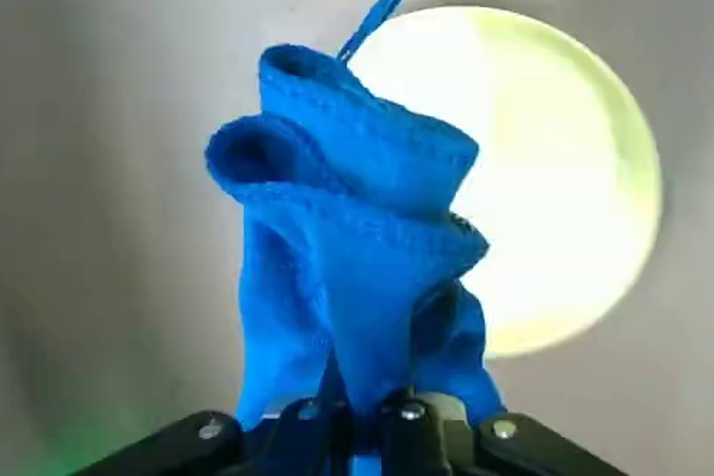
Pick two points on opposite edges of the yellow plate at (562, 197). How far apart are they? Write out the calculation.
True span ≈ 16.7 cm
Edges: (455, 6), (604, 315)
Span in pixels = √((604 - 455)² + (315 - 6)²) = 343 px
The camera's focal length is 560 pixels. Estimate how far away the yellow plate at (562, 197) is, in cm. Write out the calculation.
Distance = focal length · true span / span in pixels = 560 · 16.7 / 343 = 27.3 cm
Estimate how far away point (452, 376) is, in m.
0.141
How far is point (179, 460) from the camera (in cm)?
9.3
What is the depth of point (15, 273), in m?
0.382
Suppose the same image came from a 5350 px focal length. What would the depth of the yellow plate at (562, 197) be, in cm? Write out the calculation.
Distance = focal length · true span / span in pixels = 5350 · 16.7 / 343 = 260.5 cm
